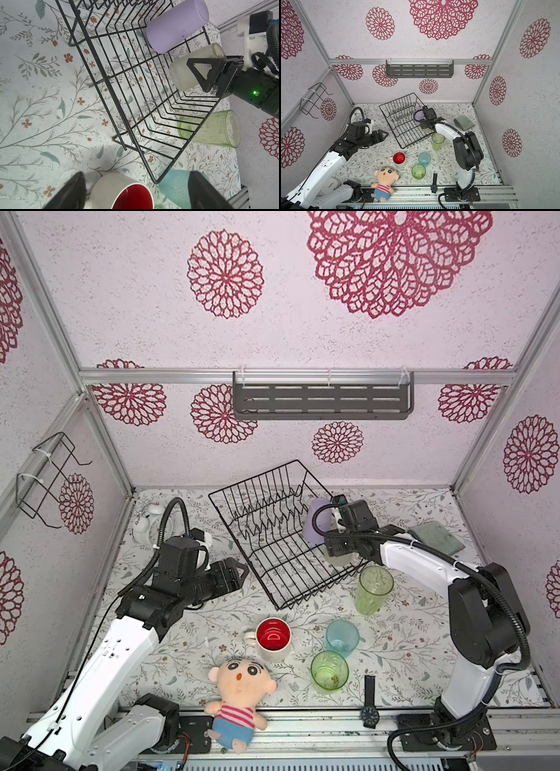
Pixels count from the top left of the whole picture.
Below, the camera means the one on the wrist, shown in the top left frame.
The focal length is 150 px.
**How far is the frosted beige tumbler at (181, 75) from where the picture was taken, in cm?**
37.0

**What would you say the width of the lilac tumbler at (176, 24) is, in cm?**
7.2

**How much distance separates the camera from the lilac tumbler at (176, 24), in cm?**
32.9

